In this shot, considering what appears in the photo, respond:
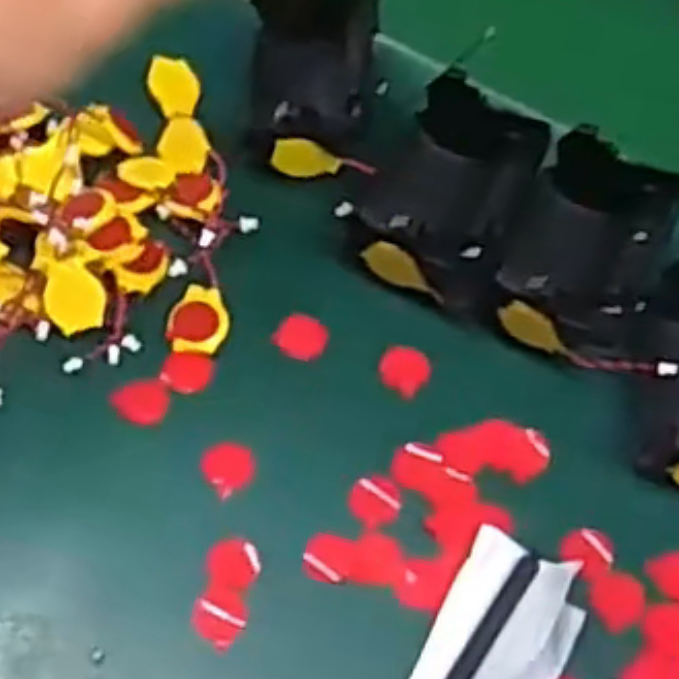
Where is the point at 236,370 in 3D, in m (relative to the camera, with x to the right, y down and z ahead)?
(-0.035, 0.010, 0.396)

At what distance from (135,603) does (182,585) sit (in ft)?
0.05

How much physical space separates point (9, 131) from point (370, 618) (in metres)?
0.21

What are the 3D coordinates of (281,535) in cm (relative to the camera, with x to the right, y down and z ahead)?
(-1.8, 6.1, 37.0)

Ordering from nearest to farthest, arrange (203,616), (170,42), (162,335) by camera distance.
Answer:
(203,616) → (162,335) → (170,42)

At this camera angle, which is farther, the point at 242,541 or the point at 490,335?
the point at 490,335

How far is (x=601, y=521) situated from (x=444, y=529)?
0.05m

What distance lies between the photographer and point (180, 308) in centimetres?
40.2

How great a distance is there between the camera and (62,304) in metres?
0.39

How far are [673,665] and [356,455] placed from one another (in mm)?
115

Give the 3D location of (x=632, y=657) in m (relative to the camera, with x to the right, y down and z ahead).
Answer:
(0.087, 0.095, 0.358)

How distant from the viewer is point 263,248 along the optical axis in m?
0.41

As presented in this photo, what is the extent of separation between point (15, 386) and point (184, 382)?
54 mm

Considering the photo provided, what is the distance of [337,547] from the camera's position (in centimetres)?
36.9

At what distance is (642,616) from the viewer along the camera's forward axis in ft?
1.20

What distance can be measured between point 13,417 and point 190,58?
15.7 cm

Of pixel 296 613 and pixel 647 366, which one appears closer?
pixel 296 613

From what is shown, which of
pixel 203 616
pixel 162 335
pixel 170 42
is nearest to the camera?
pixel 203 616

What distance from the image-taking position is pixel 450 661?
0.35 m

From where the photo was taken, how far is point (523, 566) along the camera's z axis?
36.5 cm

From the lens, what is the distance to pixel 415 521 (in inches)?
14.71

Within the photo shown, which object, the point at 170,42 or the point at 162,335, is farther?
the point at 170,42

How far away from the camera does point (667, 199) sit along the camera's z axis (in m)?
0.41
